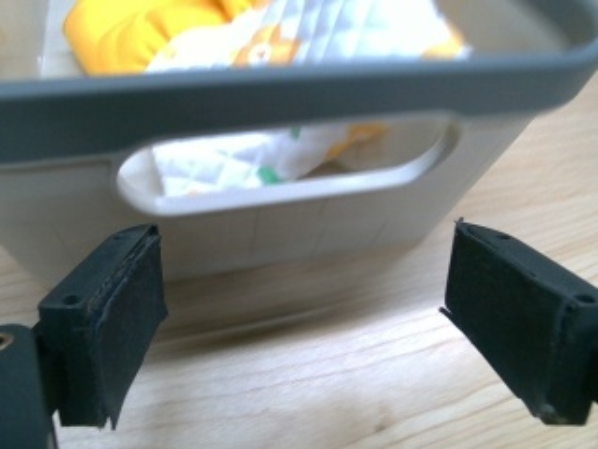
pixel x=471, y=305 distance to camera: 9cm
farther from viewpoint pixel x=322, y=219 vs the cloth at pixel x=242, y=28: The cloth at pixel x=242, y=28
range to pixel x=184, y=156: 15cm
